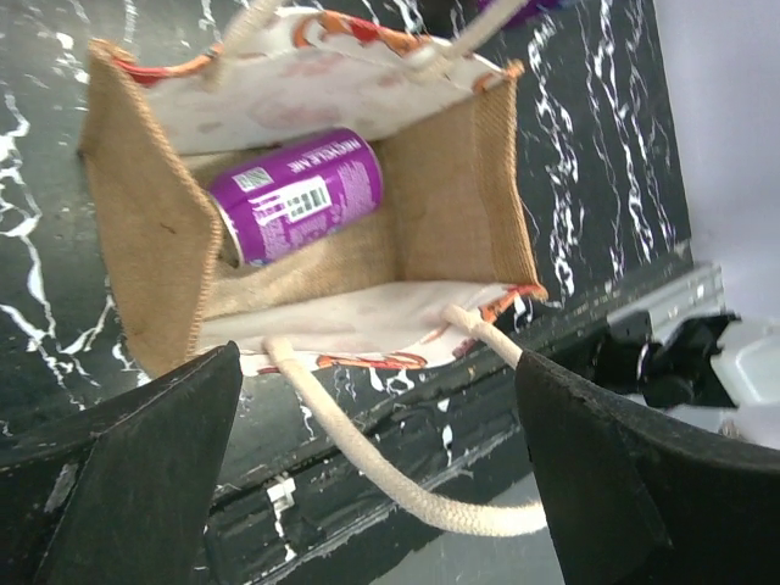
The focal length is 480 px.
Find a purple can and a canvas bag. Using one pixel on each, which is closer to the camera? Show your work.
Purple can: at (288, 198), depth ≈ 28.7 cm
Canvas bag: at (445, 240), depth ≈ 32.9 cm
Compare the depths: 28.7 < 32.9
Answer: purple can
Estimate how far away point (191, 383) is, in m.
0.11
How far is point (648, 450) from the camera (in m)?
0.07
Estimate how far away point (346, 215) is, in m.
0.32
